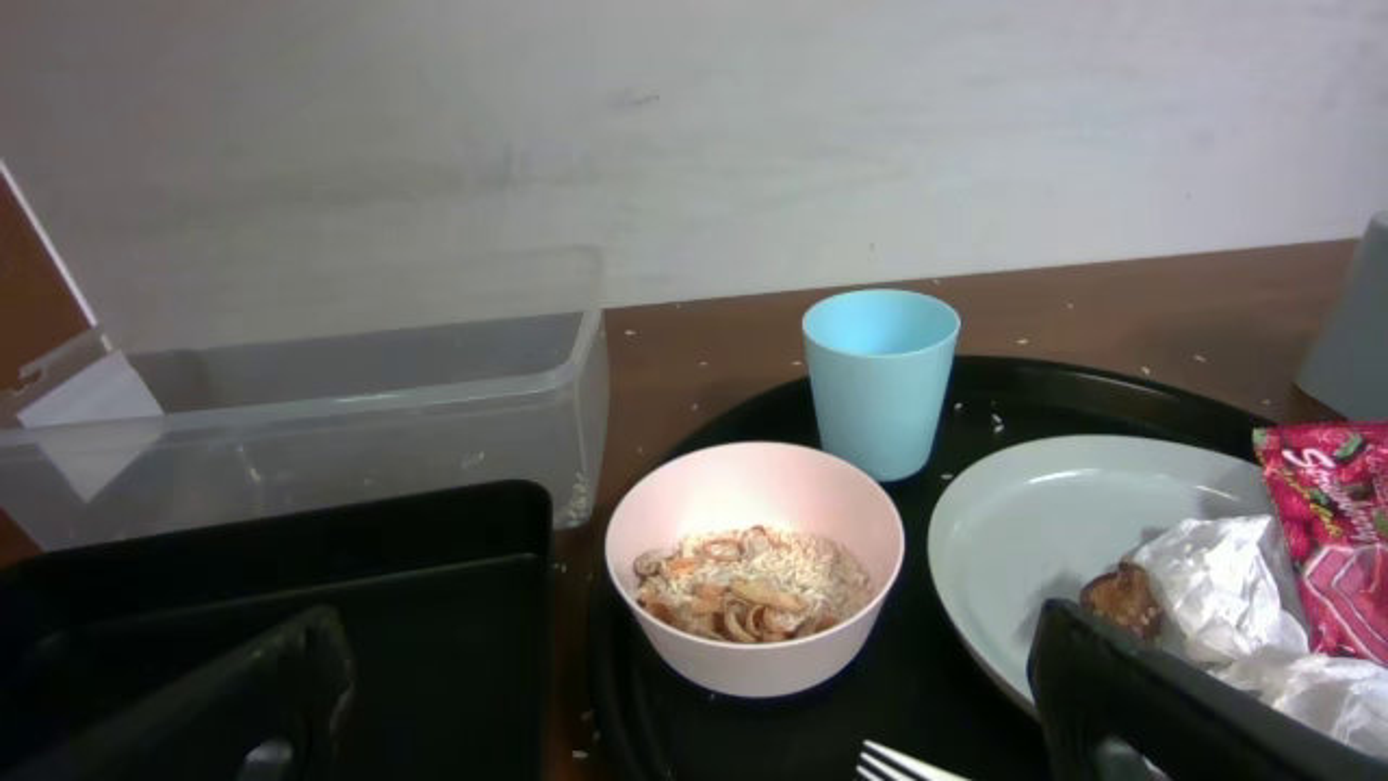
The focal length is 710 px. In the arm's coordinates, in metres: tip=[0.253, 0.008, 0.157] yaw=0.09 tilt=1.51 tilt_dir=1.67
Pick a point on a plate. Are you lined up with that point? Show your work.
Plate: pixel (1052, 508)
Where the gripper would land if lowered straight down: below the picture
Gap right in the picture ≈ 0.160 m
Gap up in the picture ≈ 0.205 m
Picture right, in the arm's axes = (cos(yaw), sin(yaw)) = (cos(0.09), sin(0.09)) = (0.996, 0.090)
Picture up, in the arm's axes = (-sin(yaw), cos(yaw)) = (-0.090, 0.996)
Move = gap right × picture right + gap up × picture up = 0.160 × (0.996, 0.090) + 0.205 × (-0.090, 0.996) = (0.141, 0.219) m
Goal = tip + move = (0.253, 0.008) + (0.141, 0.219) = (0.394, 0.227) m
Distance to move = √(0.141² + 0.219²) = 0.260 m
Lined up (within 0.02 m)? 0.260 ≥ 0.02, so no
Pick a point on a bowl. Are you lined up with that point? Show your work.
Bowl: pixel (744, 484)
Where the gripper would land if lowered straight down: below the picture
Gap right in the picture ≈ 0.011 m
Gap up in the picture ≈ 0.199 m
Picture right, in the arm's axes = (cos(yaw), sin(yaw)) = (cos(0.09), sin(0.09)) = (0.996, 0.090)
Picture up, in the arm's axes = (-sin(yaw), cos(yaw)) = (-0.090, 0.996)
Move = gap right × picture right + gap up × picture up = 0.011 × (0.996, 0.090) + 0.199 × (-0.090, 0.996) = (-0.007, 0.199) m
Goal = tip + move = (0.253, 0.008) + (-0.007, 0.199) = (0.246, 0.207) m
Distance to move = √((-0.007)² + 0.199²) = 0.199 m
Lined up (within 0.02 m)? 0.199 ≥ 0.02, so no
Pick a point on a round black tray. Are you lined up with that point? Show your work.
Round black tray: pixel (914, 697)
Where the gripper would land if lowered straight down: below the picture
Gap right in the picture ≈ 0.069 m
Gap up in the picture ≈ 0.109 m
Picture right, in the arm's axes = (cos(yaw), sin(yaw)) = (cos(0.09), sin(0.09)) = (0.996, 0.090)
Picture up, in the arm's axes = (-sin(yaw), cos(yaw)) = (-0.090, 0.996)
Move = gap right × picture right + gap up × picture up = 0.069 × (0.996, 0.090) + 0.109 × (-0.090, 0.996) = (0.059, 0.115) m
Goal = tip + move = (0.253, 0.008) + (0.059, 0.115) = (0.312, 0.123) m
Distance to move = √(0.059² + 0.115²) = 0.129 m
Lined up (within 0.02 m)? 0.129 ≥ 0.02, so no
